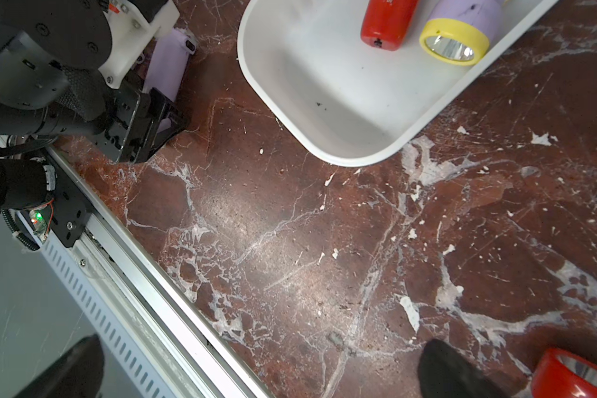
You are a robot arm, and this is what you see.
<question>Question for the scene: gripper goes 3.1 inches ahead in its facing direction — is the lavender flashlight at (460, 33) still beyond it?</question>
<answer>Yes.</answer>
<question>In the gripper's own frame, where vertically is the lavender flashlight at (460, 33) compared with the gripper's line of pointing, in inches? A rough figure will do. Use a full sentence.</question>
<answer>The vertical component of the lavender flashlight at (460, 33)'s offset from the gripper axis, in the wrist image, is 3 inches up.</answer>
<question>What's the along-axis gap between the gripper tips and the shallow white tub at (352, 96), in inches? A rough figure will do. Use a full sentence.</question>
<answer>Moving straight along its axis, the tool tip reaches the level of the shallow white tub at (352, 96) after 9 inches.</answer>
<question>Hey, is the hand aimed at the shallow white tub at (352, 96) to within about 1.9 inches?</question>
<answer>No.</answer>
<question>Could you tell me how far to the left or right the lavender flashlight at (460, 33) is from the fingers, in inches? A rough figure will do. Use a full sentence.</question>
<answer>Measured left/right from the fingertips, the lavender flashlight at (460, 33) sits 5 inches to the right.</answer>
